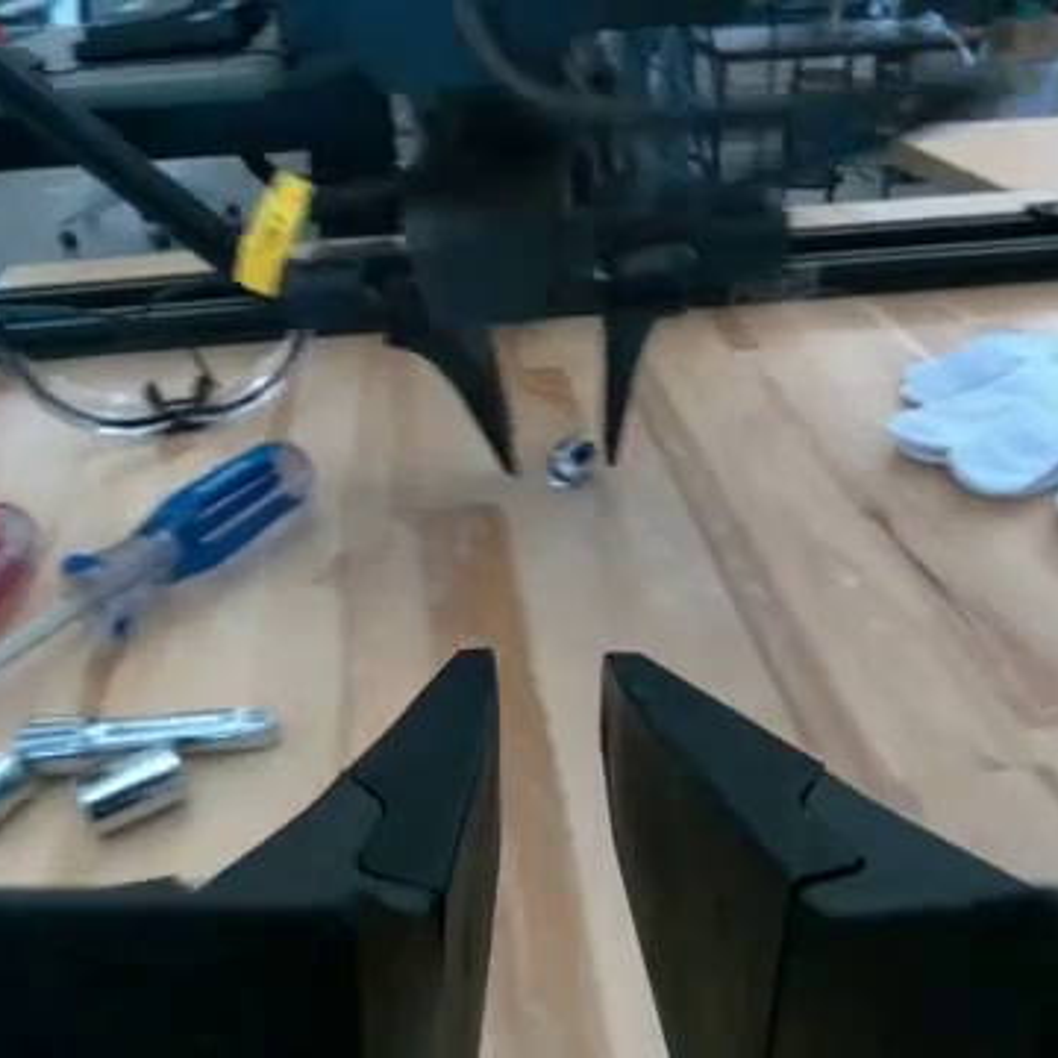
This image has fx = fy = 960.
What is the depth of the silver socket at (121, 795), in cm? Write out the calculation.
True size ~ 2.7 cm
Edges: (83, 814), (180, 766)
Size in the image = sqrt((180 - 83)**2 + (814 - 766)**2) = 108 px
Distance from the camera = focal length * true size / size in the image = 960 * 2.7 / 108 = 24.0 cm
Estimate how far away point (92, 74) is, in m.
0.81
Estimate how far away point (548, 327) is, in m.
0.53
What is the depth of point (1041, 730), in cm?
26.5
